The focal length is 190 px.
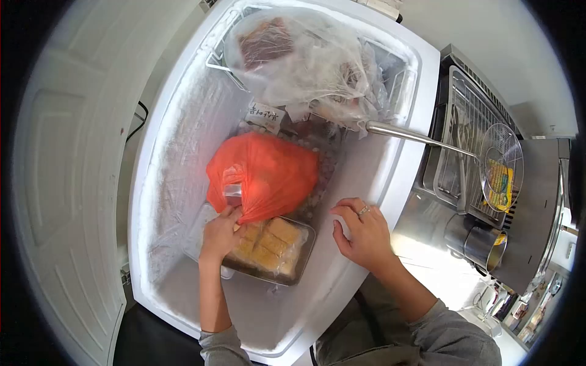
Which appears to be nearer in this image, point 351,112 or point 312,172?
point 351,112

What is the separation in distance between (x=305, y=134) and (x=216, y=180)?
1.385 ft

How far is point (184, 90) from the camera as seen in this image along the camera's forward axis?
0.901ft

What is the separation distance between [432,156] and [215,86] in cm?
51.9

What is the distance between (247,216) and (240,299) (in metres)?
0.432

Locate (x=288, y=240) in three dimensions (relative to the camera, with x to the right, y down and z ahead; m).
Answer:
(-0.023, 0.164, 0.498)

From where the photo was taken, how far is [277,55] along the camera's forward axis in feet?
0.828

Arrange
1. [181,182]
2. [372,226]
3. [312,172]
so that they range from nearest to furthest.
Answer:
[372,226] < [181,182] < [312,172]

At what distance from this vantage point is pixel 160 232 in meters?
0.355

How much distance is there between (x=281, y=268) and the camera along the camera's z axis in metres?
0.492

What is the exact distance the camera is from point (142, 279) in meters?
0.310

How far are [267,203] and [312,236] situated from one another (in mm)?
190

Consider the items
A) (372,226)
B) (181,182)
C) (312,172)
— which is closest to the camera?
(372,226)

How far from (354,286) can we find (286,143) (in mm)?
371

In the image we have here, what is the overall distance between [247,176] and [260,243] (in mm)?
189

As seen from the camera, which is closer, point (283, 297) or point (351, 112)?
point (351, 112)

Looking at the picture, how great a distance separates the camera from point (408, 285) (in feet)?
0.864

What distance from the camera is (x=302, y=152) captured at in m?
0.491

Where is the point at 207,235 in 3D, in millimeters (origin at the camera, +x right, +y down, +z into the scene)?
(-187, 112, 348)

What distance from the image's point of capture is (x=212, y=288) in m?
0.302

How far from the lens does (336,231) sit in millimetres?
296

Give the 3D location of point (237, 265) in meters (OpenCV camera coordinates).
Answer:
(-0.177, 0.250, 0.495)

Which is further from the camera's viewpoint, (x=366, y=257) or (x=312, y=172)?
(x=312, y=172)
